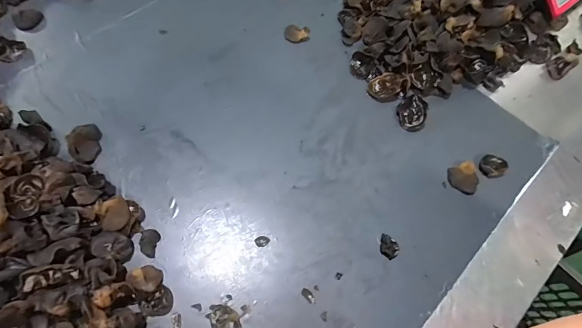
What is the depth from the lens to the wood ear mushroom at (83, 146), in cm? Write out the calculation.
Edge pixels: (89, 123), (88, 164)
Physical span across the view: about 5.2 cm
Span in the image = sqrt((89 - 88)^2 + (164 - 123)^2) = 41 px
Focal length: about 340 px
Depth = focal length * physical span / span in the image = 340 * 5.2 / 41 = 43.1 cm
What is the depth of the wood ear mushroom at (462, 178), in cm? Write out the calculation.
Edge pixels: (467, 160), (467, 195)
Physical span across the view: about 4.4 cm
Span in the image = 195 - 160 = 35 px
Depth = focal length * physical span / span in the image = 340 * 4.4 / 35 = 42.7 cm
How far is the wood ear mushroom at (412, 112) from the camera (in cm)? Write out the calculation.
Edge pixels: (412, 93), (412, 132)
Physical span across the view: about 5.4 cm
Span in the image = 132 - 93 = 39 px
Depth = focal length * physical span / span in the image = 340 * 5.4 / 39 = 47.1 cm
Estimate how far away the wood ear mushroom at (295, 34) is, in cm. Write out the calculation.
Edge pixels: (283, 34), (310, 34)
Physical span across the view: about 4.2 cm
Span in the image = 310 - 283 = 27 px
Depth = focal length * physical span / span in the image = 340 * 4.2 / 27 = 52.9 cm
